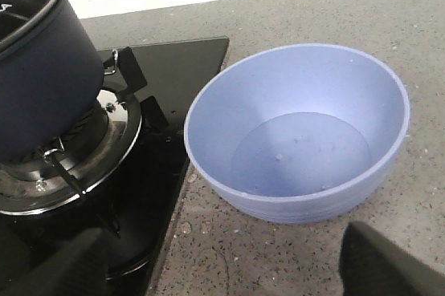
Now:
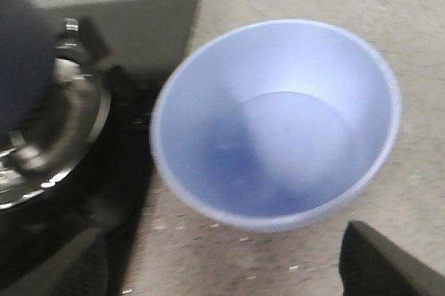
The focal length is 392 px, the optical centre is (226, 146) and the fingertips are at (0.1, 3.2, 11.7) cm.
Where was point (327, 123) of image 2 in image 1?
[344, 136]
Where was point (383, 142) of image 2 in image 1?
[395, 139]
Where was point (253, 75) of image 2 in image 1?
[275, 96]
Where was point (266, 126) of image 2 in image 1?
[287, 141]
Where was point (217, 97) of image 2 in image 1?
[241, 114]
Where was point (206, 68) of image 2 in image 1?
[232, 86]
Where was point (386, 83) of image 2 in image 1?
[399, 89]
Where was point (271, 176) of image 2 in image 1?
[290, 177]
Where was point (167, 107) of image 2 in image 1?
[196, 114]
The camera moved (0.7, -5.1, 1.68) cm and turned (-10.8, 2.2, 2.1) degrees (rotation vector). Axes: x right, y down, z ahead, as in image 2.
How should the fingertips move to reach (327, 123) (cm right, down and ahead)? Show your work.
In image 1: (344, 136)
Lens distortion: small
Without the rotation = (344, 136) rotated by (10.8, -2.2, -2.1) degrees = (329, 57)
Shift in y = 57 - 123 = -66 px
Pixels from centre = 57 - 146 = -89 px
Depth = (focal length * move down - pixels from centre * move ahead) / shift = (392 * (-5.1) - (-89) * 1.68) / (-66) = (-1999.2 - (-149.52)) / (-66) = -1849.68 / (-66) = 28.0 cm
Right of the camera = (x - centre x) * depth / focal length = (327 - 226) * 28.0 / 392 = 7.2 cm
Down from the camera = (y - centre y) * depth / focal length = (123 - 146) * 28.0 / 392 = -1.6 cm
Offset = (right, down, depth) - fingertips = (7.2, -1.6, 28.0) - (0.1, 3.2, 11.7) = (7.1, -4.8, 16.3) cm
Would the fingertips close on that exact spot? no
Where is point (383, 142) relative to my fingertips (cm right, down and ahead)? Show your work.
In image 1: (395, 139)
Lens distortion: small
Without the rotation = (395, 139) rotated by (10.8, -2.2, -2.1) degrees = (379, 59)
Shift in y = 59 - 142 = -83 px
Pixels from centre = 59 - 146 = -87 px
Depth = (focal length * move down - pixels from centre * move ahead) / shift = (392 * (-5.1) - (-87) * 1.68) / (-83) = (-1999.2 - (-146.16)) / (-83) = -1853.04 / (-83) = 22.3 cm
Right of the camera = (x - centre x) * depth / focal length = (383 - 226) * 22.3 / 392 = 8.9 cm
Down from the camera = (y - centre y) * depth / focal length = (142 - 146) * 22.3 / 392 = -0.2 cm
Offset = (right, down, depth) - fingertips = (8.9, -0.2, 22.3) - (0.1, 3.2, 11.7) = (8.8, -3.4, 10.6) cm
Would the fingertips close on that exact spot? no
